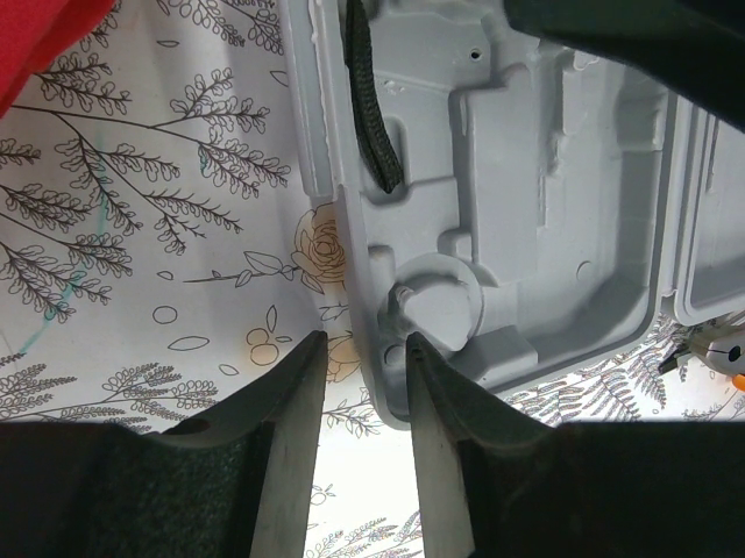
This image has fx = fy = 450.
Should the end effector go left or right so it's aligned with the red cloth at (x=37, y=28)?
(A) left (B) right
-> A
